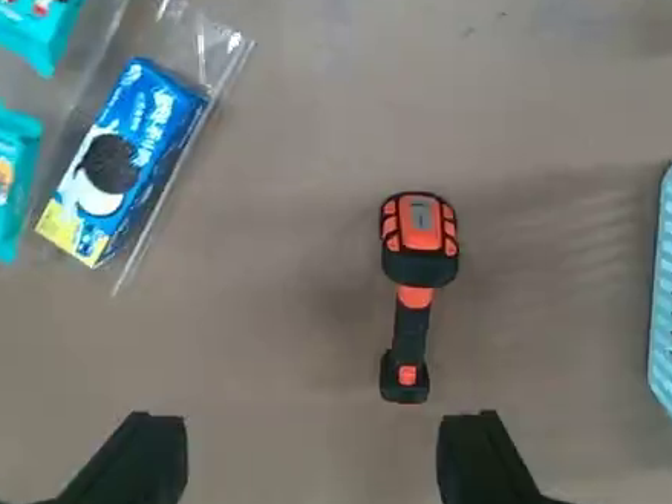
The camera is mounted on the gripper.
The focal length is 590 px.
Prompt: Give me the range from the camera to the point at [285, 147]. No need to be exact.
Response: 58 cm

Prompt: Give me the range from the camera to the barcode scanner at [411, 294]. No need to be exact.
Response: 53 cm

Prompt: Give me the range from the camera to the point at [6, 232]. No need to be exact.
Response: 48 cm

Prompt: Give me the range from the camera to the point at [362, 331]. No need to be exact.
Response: 62 cm

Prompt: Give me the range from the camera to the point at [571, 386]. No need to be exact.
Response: 63 cm

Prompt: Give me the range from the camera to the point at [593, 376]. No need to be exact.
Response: 63 cm

